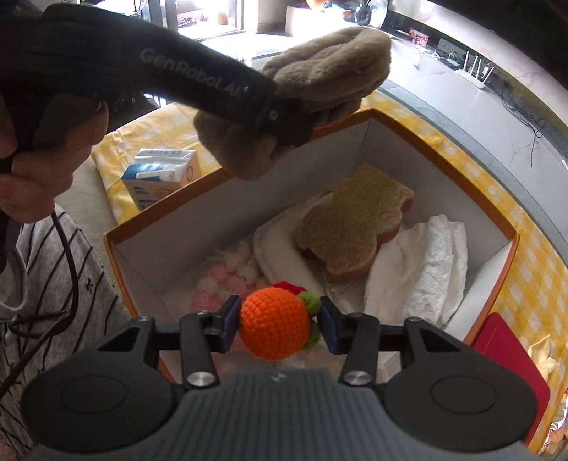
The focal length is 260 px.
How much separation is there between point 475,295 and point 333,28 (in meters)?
2.023

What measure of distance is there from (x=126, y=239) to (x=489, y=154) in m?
1.650

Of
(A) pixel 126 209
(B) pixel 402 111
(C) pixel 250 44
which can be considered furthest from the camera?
(C) pixel 250 44

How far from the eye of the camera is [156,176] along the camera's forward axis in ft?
0.612

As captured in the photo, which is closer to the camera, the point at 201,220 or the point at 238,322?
the point at 238,322

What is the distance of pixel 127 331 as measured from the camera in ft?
0.233

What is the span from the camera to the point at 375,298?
0.216 meters

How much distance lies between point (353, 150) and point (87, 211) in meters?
0.390

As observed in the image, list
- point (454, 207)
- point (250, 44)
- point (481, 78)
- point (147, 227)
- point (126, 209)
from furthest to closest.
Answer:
point (250, 44)
point (481, 78)
point (126, 209)
point (454, 207)
point (147, 227)

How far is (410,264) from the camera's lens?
22.8 cm

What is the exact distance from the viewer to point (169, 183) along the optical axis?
0.188 m

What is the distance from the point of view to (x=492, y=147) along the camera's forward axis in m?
1.070

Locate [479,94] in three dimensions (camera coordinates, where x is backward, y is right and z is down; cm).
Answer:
(-97.4, 107.4, -78.1)

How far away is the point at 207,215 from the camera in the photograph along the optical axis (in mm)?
208

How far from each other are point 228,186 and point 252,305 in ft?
0.390

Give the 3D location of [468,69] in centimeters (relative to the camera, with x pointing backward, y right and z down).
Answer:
(-104.4, 112.9, -102.2)

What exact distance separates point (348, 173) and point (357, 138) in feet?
0.181

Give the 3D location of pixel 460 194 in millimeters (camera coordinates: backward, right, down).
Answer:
(-206, 169, -42)

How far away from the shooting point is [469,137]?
1156mm

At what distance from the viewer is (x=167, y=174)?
0.187 metres

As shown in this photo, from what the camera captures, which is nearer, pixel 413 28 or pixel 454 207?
pixel 454 207

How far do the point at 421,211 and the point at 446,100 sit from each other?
4.750 feet

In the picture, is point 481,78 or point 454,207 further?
point 481,78
